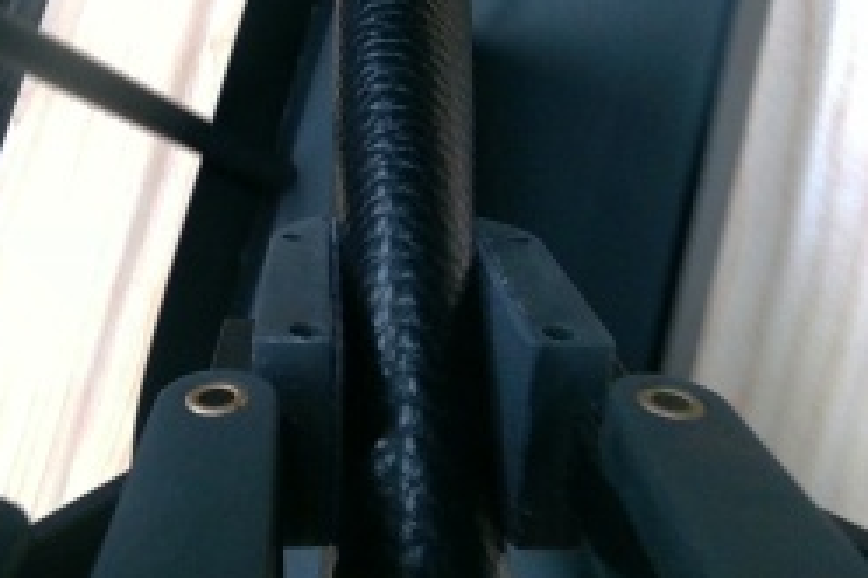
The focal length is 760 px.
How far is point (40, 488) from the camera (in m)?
0.32
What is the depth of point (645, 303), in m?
0.18
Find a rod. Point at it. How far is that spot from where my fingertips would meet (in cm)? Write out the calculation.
Where the fingertips would meet: pixel (390, 289), depth ≈ 11.4 cm
Rod: pixel (397, 82), depth ≈ 10.6 cm
Ahead = object depth − fingertip depth = 10.6 − 11.4 = -0.8 cm
Right of the fingertips ≈ 0.0 cm
Down from the fingertips ≈ -2.9 cm
Distance = √(ahead² + right² + down²) = √((-0.8)² + 0.0² + (-2.9)²) = 3.0 cm
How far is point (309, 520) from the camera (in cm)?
8.0
